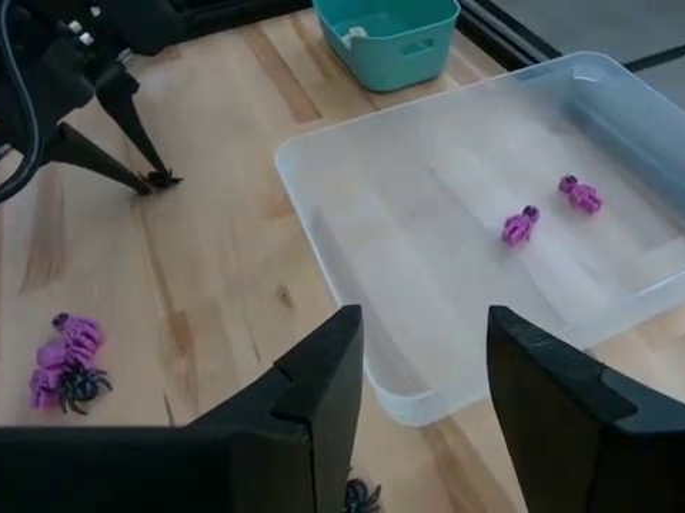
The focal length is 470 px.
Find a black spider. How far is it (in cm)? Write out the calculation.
Position in the image: (83, 379)
Opposite edges: (64, 371), (91, 399)
Size in pixels = √((91 − 64)² + (399 − 371)²) = 39 px
Physical size ≈ 2.2 cm
Depth = focal length × physical size ÷ size in pixels = 470 × 2.2 ÷ 39 = 26.5 cm
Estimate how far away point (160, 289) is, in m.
0.306
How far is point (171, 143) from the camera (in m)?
0.399
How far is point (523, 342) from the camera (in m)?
0.087
